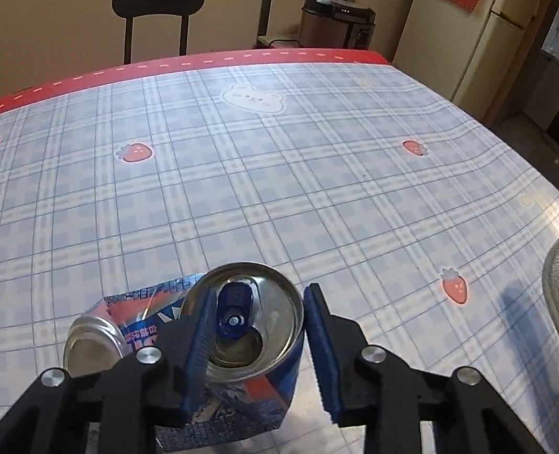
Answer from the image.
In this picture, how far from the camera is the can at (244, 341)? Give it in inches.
4.8in.

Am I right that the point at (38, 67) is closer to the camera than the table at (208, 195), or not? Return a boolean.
False

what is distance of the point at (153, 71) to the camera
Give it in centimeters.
32.6cm.

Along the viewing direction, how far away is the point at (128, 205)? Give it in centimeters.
21.0cm.

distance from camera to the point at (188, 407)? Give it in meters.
0.065m.

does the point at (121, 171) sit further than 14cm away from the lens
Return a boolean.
True

